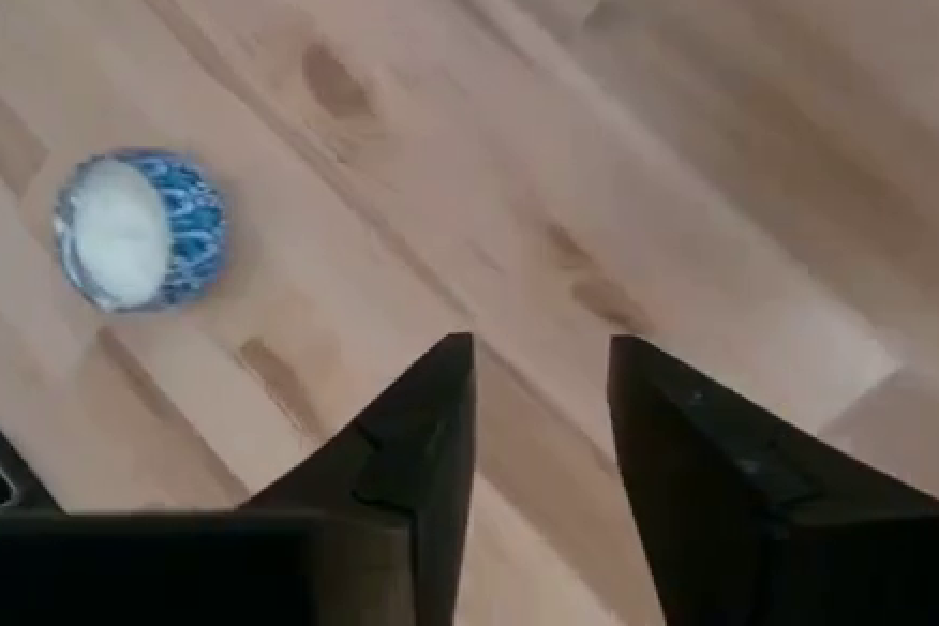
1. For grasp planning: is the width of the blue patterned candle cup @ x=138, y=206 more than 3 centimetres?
Yes
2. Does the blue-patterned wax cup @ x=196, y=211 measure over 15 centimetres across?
No
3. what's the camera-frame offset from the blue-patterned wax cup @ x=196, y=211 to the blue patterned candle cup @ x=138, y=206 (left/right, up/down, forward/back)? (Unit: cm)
Left by 2.0 centimetres; up by 0.1 centimetres; back by 0.4 centimetres
